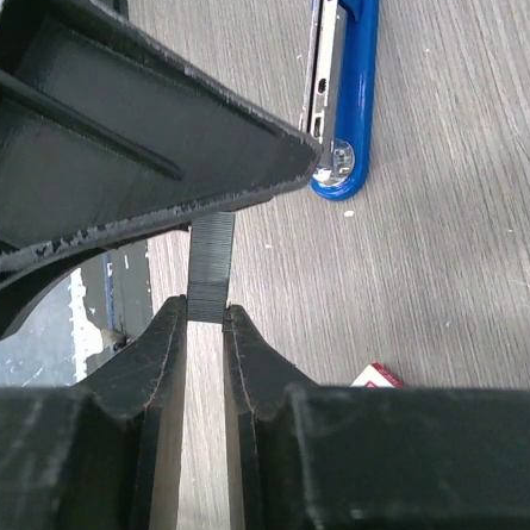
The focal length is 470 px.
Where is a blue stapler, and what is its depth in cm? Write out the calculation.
Pixel: (337, 116)
Edge pixels: (307, 83), (373, 87)
Apparent size = √((373 − 307)² + (87 − 83)²) = 66 px
True size ≈ 3.8 cm
Distance from the camera = focal length × true size / apparent size = 470 × 3.8 / 66 = 27.1 cm
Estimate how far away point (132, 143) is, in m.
0.109
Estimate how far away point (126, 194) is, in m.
0.113
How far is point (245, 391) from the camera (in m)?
0.079
